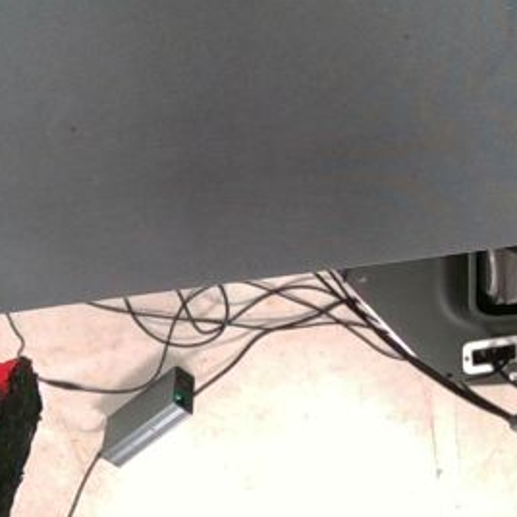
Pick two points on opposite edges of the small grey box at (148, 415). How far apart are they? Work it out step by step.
Real span ≈ 22.6 cm
Edges: (100, 451), (193, 382)
Apparent span = √((193 − 100)² + (451 − 382)²) = 116 px
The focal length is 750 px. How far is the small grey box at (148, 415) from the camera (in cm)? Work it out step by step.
Depth = focal length × real span / apparent span = 750 × 22.6 / 116 = 146.1 cm
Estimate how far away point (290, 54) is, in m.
0.20
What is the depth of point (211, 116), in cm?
21.2
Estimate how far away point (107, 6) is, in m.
0.20
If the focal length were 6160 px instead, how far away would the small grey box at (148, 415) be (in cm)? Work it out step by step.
Depth = focal length × real span / apparent span = 6160 × 22.6 / 116 = 1200.1 cm
